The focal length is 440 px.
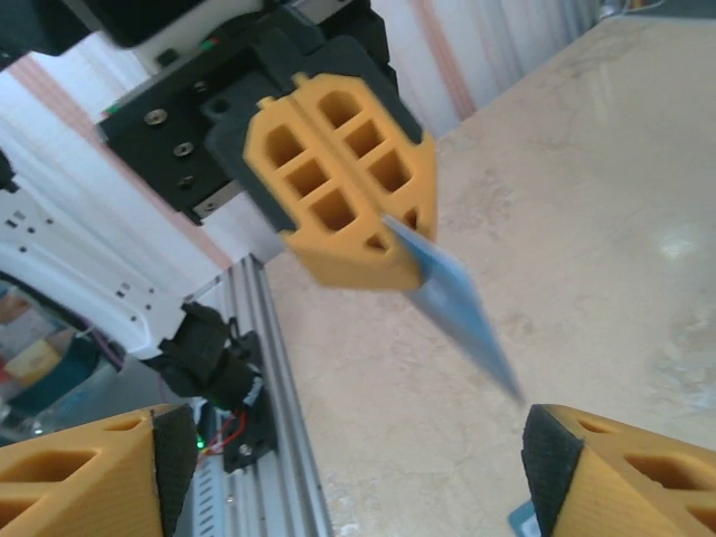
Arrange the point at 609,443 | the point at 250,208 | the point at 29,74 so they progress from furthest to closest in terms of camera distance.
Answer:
the point at 250,208 > the point at 29,74 > the point at 609,443

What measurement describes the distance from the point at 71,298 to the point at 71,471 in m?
0.396

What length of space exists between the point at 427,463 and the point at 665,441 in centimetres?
34.4

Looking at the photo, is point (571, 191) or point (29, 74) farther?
point (29, 74)

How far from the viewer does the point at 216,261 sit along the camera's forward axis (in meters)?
0.816

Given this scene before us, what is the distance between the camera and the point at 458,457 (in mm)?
376

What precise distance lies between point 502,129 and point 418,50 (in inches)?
7.78

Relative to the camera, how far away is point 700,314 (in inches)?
13.74

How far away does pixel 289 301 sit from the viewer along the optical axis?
0.658m

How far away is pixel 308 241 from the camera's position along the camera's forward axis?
120 millimetres

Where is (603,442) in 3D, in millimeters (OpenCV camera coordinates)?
(41, 29, 72)

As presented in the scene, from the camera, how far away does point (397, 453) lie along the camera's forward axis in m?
0.406

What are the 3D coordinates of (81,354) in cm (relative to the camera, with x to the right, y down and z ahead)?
(-51.5, 16.6, 82.0)

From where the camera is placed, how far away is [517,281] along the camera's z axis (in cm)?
46.4

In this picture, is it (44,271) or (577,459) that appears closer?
(577,459)

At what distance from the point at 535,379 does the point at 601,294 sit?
0.339ft

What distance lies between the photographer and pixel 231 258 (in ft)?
2.699
